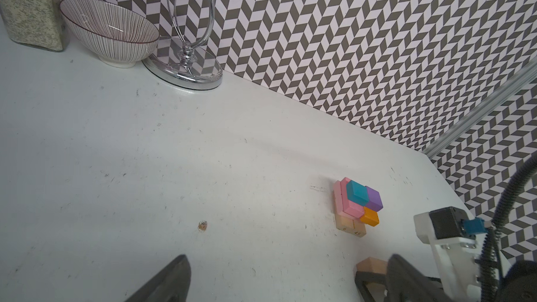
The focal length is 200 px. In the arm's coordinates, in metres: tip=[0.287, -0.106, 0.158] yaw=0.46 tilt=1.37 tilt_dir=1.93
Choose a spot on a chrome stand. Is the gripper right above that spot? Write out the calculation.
Chrome stand: pixel (180, 63)
Where the gripper would land: below the picture
Error right in the picture ~ -0.161 m
Error up in the picture ~ 0.352 m
Picture right, in the arm's axes = (cos(yaw), sin(yaw)) = (cos(0.46), sin(0.46)) = (0.896, 0.444)
Picture up, in the arm's axes = (-sin(yaw), cos(yaw)) = (-0.444, 0.896)
Move = error right * picture right + error up * picture up = -0.161 * (0.896, 0.444) + 0.352 * (-0.444, 0.896) = (-0.301, 0.244) m
New position = tip + move = (0.287, -0.106) + (-0.301, 0.244) = (-0.014, 0.138) m
Length of the move = sqrt((-0.301)**2 + 0.244**2) = 0.387 m
Lined up (within 0.02 m)? 0.387 >= 0.02, so no
